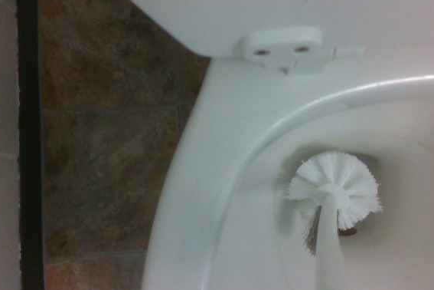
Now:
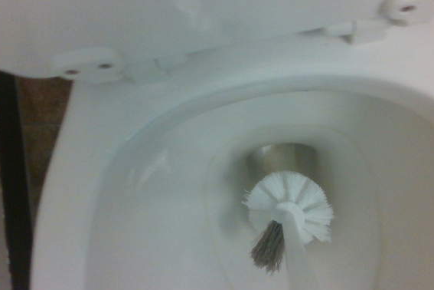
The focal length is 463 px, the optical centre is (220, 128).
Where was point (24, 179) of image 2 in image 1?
[38, 167]
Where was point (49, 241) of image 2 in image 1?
[187, 243]
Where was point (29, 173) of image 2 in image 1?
[44, 160]
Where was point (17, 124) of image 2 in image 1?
[36, 107]
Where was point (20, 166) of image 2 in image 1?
[35, 153]
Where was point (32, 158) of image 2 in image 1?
[48, 145]
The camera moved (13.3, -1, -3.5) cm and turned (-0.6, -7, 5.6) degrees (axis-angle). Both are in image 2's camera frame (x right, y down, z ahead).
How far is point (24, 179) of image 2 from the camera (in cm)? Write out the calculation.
Same point in image 1: (38, 167)
Lens distortion: small
Corrected for the turn = (38, 167) rotated by (0.6, 7, -5.6) degrees = (105, 175)
Parallax in x = 105 − 24 = 81 px
Pixels from centre = 105 − 220 = -115 px
Depth = (focal length × move right − pixels from centre × move ahead) ÷ parallax = (463 × 13.3 − (-115) × (-3.5)) ÷ 81 = (6157.9 − 402.5) ÷ 81 = 5755.4 ÷ 81 = 71.1 cm
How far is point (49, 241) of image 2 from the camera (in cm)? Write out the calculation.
Same point in image 1: (187, 243)
Lens distortion: small
Corrected for the turn = (187, 243) rotated by (0.6, 7, -5.6) degrees = (255, 238)
Parallax in x = 255 − 49 = 206 px
Pixels from centre = 255 − 220 = 35 px
Depth = (focal length × move right − pixels from centre × move ahead) ÷ parallax = (463 × 13.3 − 35 × (-3.5)) ÷ 206 = (6157.9 − (-122.5)) ÷ 206 = 6280.4 ÷ 206 = 30.5 cm
